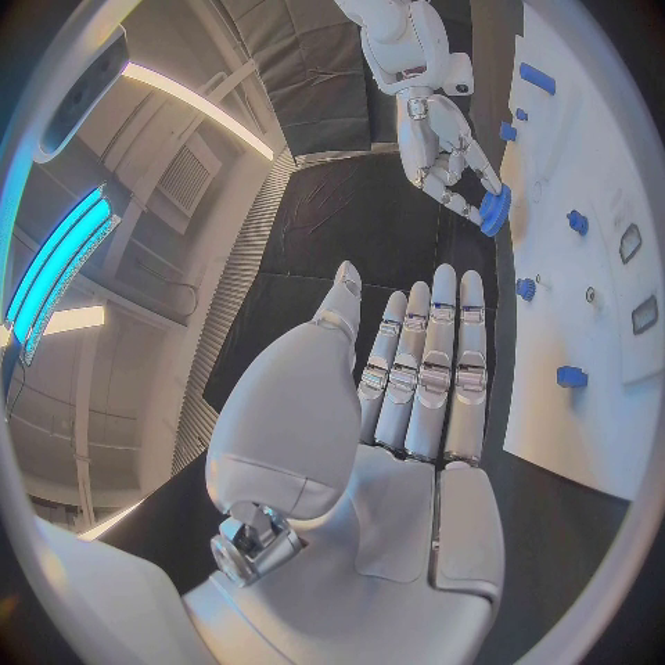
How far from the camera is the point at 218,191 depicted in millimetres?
1703

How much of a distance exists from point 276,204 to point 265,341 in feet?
2.937

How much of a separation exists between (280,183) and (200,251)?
1031 millimetres

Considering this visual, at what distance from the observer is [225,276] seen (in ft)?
4.341

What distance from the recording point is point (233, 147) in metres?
1.720

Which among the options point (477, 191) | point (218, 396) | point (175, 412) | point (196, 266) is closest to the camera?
point (477, 191)

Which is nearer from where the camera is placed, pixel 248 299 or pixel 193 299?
pixel 248 299

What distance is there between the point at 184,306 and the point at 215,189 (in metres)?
1.161

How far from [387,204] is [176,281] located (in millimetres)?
2063

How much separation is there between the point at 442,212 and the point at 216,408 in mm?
1440

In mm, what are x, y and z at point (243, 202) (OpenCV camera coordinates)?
(-895, -1022, 1532)

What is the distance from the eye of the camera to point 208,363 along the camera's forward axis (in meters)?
1.157

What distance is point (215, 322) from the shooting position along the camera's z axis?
48.53 inches

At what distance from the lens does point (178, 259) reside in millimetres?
1574

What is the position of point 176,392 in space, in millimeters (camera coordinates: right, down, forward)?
(-1374, 402, 1260)

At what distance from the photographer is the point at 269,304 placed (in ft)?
3.245

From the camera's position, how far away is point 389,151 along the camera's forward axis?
0.952m

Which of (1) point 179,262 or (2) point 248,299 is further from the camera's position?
(1) point 179,262

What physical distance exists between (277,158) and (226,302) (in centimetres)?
126.3

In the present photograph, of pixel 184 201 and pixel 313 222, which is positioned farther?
pixel 184 201

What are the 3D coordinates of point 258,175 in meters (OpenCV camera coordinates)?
(-0.787, -1.302, 1.571)

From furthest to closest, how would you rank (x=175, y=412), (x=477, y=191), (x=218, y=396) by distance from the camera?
1. (x=175, y=412)
2. (x=218, y=396)
3. (x=477, y=191)

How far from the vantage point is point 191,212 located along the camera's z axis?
1565 mm
